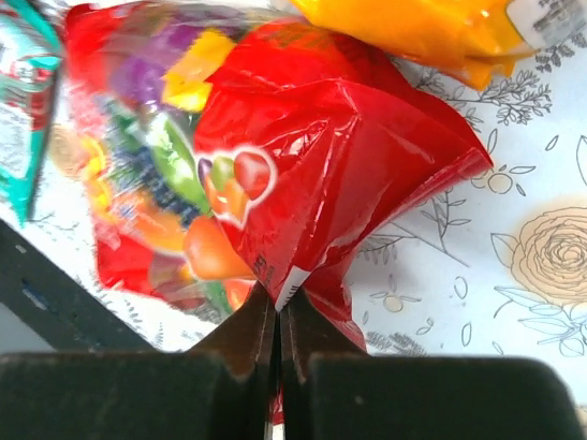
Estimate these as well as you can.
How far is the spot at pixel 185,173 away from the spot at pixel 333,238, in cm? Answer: 6.2
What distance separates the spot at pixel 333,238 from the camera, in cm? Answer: 10.5
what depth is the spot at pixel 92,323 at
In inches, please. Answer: 14.0
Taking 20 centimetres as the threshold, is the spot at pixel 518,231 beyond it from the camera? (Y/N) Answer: N
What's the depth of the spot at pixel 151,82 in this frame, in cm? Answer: 13.1
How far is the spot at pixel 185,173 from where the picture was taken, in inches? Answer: 5.6
